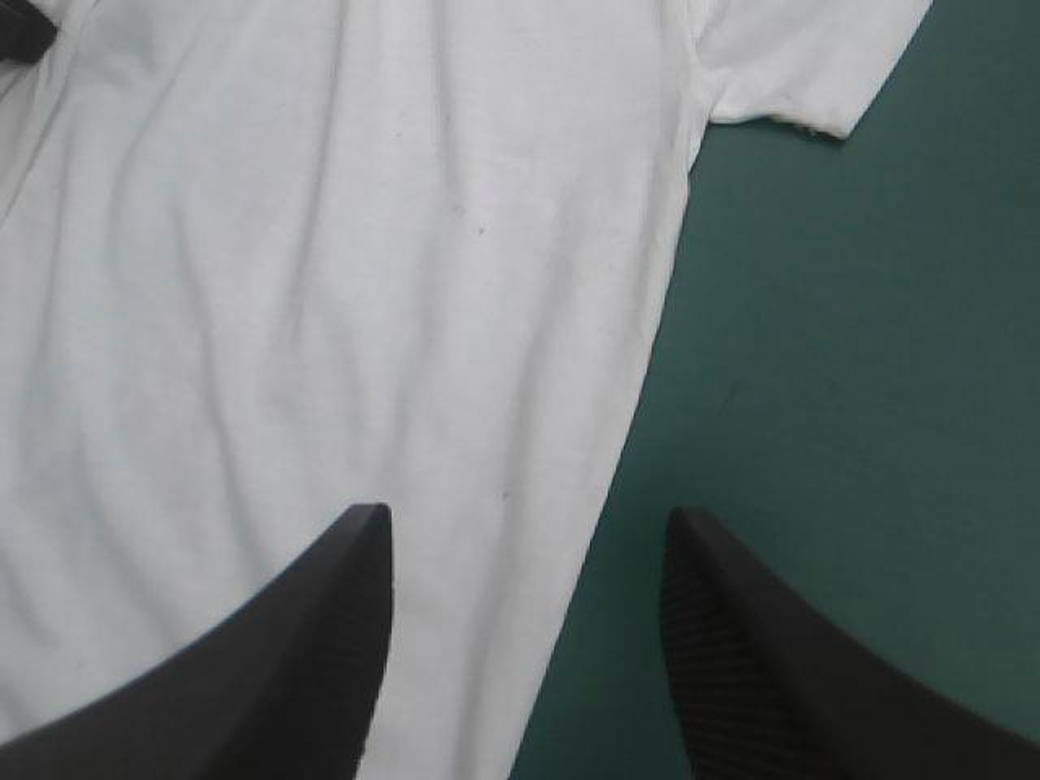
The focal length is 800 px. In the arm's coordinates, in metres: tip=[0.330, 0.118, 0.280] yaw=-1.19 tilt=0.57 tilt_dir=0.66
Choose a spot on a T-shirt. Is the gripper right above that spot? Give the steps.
T-shirt: at (327, 293)
Where the gripper would land: (604, 525)
Offset right in the picture ≈ -0.117 m
Offset up in the picture ≈ 0.093 m
Picture right, in the arm's axes = (cos(yaw), sin(yaw)) = (cos(-1.19), sin(-1.19)) = (0.372, -0.928)
Picture up, in the arm's axes = (-sin(yaw), cos(yaw)) = (0.928, 0.372)
Move = offset right × picture right + offset up × picture up = -0.117 × (0.372, -0.928) + 0.093 × (0.928, 0.372) = (0.043, 0.143) m
New position = tip + move = (0.330, 0.118) + (0.043, 0.143) = (0.373, 0.261) m
Length of the move = √(0.043² + 0.143²) = 0.149 m
Lined up (within 0.02 m)? 0.149 ≥ 0.02, so no
